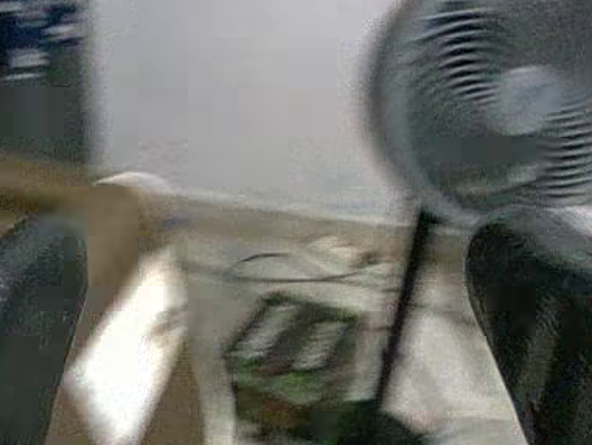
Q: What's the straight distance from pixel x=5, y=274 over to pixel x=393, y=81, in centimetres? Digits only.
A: 52.4
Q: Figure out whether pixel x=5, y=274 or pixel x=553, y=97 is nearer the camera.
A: pixel x=5, y=274
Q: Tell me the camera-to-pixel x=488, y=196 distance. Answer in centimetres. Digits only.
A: 61.6
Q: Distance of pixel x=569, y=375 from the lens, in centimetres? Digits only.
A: 7.6
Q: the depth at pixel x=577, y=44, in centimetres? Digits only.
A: 58.5
